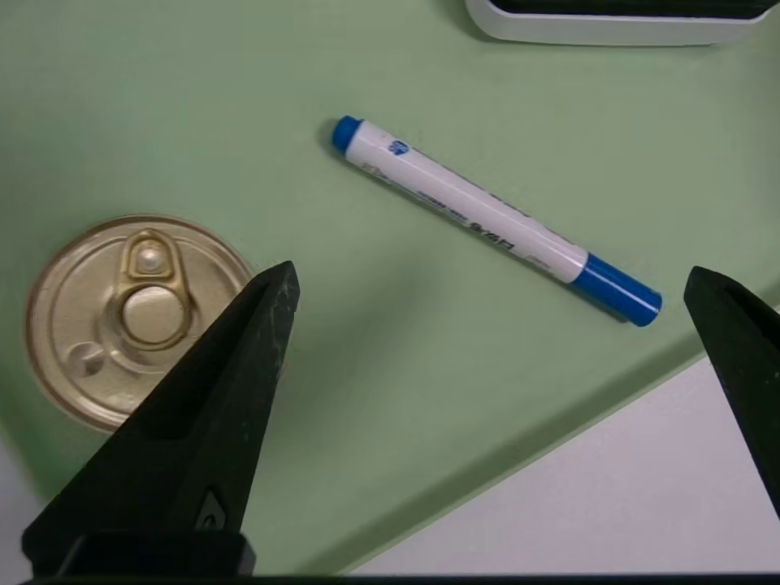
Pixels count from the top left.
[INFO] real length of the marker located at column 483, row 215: 14.4 cm
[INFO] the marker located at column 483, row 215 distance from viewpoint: 19.7 cm
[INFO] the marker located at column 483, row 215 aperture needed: 1.5 cm
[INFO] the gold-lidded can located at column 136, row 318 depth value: 15.6 cm
